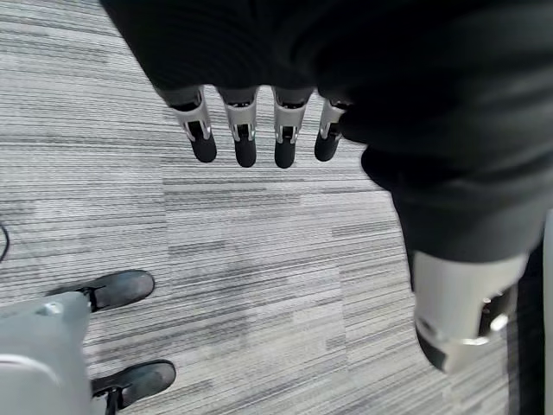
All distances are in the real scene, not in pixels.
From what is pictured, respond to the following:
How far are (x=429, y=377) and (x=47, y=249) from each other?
1.131 metres

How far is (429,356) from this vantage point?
89 mm

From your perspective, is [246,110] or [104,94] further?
[104,94]

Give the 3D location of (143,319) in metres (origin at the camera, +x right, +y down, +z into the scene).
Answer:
(-0.290, 0.202, 0.566)

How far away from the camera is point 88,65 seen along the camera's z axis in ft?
1.790

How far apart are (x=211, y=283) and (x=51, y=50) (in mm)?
565

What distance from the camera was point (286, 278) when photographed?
70.3cm

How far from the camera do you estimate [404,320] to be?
2.883 feet

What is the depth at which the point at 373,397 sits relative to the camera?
81.9 centimetres

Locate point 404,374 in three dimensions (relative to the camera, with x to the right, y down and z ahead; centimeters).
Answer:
(39.4, 49.1, 87.5)

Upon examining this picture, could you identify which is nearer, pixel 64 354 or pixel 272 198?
pixel 64 354

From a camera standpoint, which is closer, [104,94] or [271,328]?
[104,94]

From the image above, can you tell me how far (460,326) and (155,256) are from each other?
0.603 m

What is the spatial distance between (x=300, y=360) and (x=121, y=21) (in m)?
0.774

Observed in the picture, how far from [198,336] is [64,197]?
0.391m

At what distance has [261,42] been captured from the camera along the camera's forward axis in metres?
0.064

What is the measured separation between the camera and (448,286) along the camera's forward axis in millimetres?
70

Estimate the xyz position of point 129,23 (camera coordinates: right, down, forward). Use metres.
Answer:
(-0.036, -0.047, 0.064)

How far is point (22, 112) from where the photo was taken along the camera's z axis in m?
0.502

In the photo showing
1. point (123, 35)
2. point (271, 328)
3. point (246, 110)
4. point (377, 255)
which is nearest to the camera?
point (123, 35)

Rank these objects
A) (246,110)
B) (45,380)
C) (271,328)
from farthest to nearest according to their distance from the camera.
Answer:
(271,328) → (45,380) → (246,110)

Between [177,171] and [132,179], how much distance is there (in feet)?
0.299

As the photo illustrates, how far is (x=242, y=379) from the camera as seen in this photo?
25.38 inches
